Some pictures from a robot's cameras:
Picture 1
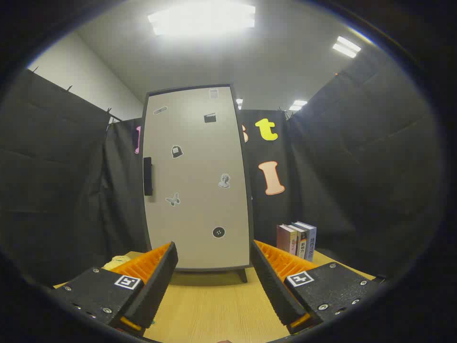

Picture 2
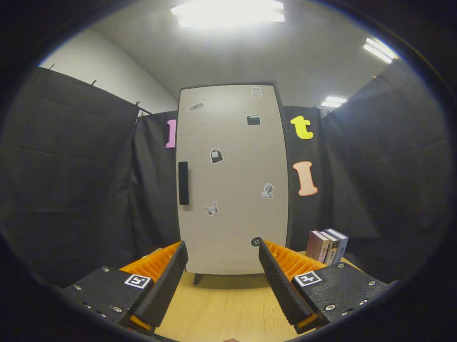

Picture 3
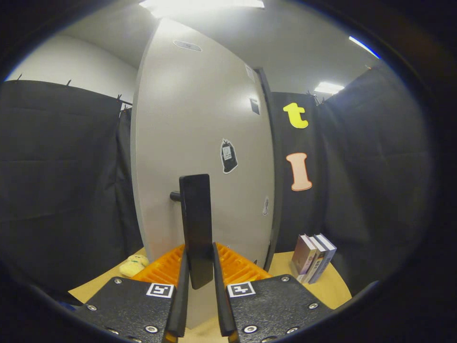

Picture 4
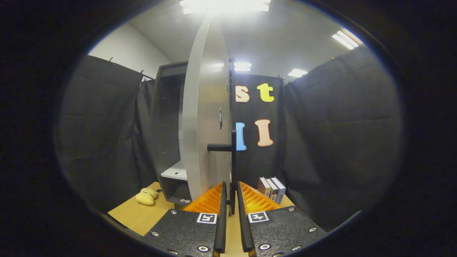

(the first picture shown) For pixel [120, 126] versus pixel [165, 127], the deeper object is pixel [120, 126].
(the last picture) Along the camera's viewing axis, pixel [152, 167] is 84 centimetres out.
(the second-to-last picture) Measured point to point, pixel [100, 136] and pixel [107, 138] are 7 centimetres apart.
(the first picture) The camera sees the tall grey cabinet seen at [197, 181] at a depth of 46 centimetres.
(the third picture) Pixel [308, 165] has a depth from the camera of 108 centimetres.
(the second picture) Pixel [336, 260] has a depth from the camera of 44 centimetres.
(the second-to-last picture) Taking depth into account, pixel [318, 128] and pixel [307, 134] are 13 centimetres apart.
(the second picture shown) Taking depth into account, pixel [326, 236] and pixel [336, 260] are 17 centimetres apart.
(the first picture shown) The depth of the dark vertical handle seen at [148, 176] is 44 centimetres.
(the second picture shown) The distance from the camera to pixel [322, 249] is 50 centimetres.
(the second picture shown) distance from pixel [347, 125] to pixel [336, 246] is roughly 97 centimetres
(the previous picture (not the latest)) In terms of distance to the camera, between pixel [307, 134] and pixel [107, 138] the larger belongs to pixel [307, 134].
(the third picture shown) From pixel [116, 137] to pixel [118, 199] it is 54 centimetres.
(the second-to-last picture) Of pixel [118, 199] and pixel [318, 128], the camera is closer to pixel [118, 199].
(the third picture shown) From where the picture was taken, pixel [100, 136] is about 75 centimetres away.
